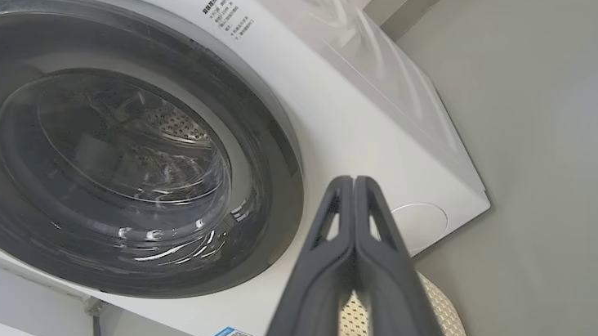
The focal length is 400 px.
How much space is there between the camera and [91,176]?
0.602 m

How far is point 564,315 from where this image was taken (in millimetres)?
431

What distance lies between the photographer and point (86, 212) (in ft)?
2.030

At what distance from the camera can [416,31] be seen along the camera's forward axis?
3.614 ft

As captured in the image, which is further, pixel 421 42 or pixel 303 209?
pixel 421 42

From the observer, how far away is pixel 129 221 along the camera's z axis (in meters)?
0.636

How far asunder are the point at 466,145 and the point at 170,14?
1.730ft

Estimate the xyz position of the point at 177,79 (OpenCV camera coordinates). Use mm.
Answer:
(-118, -87, 403)

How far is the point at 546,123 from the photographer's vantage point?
0.575m

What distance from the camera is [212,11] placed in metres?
0.394

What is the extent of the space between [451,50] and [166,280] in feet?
2.457

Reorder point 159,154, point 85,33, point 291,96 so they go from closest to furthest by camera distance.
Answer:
point 85,33 → point 291,96 → point 159,154

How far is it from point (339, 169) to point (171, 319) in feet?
1.423

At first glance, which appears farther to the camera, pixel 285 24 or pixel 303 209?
pixel 303 209

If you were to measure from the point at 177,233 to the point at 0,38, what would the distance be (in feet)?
1.100

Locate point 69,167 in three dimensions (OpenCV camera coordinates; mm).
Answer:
(-318, -2, 595)

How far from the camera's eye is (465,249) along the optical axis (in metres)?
0.583

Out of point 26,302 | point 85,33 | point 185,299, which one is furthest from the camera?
point 26,302

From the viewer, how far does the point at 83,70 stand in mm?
435

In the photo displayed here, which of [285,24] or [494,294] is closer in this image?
[285,24]

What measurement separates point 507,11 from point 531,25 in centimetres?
10.4

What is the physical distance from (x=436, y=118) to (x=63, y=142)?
0.534m

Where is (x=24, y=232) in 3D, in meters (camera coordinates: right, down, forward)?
(-0.369, 0.086, 0.590)
